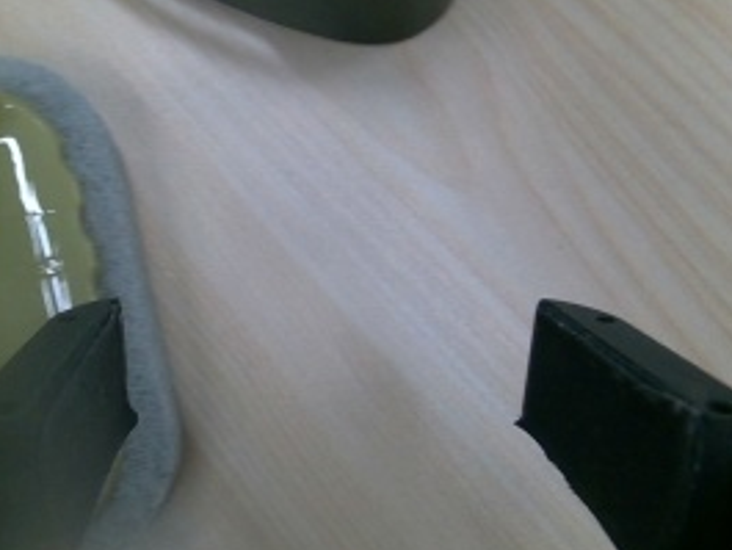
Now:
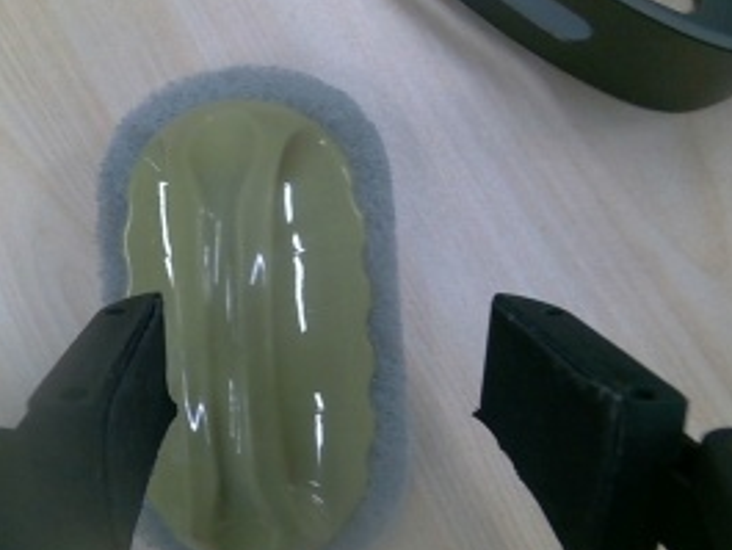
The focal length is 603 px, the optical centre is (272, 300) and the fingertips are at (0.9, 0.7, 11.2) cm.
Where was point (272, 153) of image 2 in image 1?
out of view
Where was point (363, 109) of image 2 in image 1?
[68, 80]
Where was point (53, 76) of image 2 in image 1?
out of view
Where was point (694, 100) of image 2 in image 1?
[403, 28]
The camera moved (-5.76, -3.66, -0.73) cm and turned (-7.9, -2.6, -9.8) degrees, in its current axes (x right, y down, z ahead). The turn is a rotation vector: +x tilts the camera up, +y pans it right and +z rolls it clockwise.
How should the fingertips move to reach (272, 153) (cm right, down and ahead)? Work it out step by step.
Same point in image 1: out of view, so can't triangulate
Depth ≈ 13.3 cm
Right of the camera = (x − centre x) × depth / focal length = (272 − 272) × 13.3 / 603 = 0.0 cm
Down from the camera = (y − centre y) × depth / focal length = (153 − 300) × 13.3 / 603 = -3.2 cm
Offset = (right, down, depth) − fingertips = (0.0, -3.2, 13.3) − (0.9, 0.7, 11.2) = (-0.9, -3.9, 2.1) cm
If I closed now, would that point be between the fingertips? no
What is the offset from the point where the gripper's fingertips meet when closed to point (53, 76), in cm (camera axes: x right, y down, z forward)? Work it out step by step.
Same point in image 1: out of view, so can't triangulate
Depth ≈ 18.2 cm
Right of the camera = (x − centre x) × depth / focal length = (53 − 272) × 18.2 / 603 = -6.6 cm
Down from the camera = (y − centre y) × depth / focal length = (76 − 300) × 18.2 / 603 = -6.8 cm
Offset = (right, down, depth) − fingertips = (-6.6, -6.8, 18.2) − (0.9, 0.7, 11.2) = (-7.5, -7.5, 7.0) cm
If I closed now, would that point be between the fingertips? no
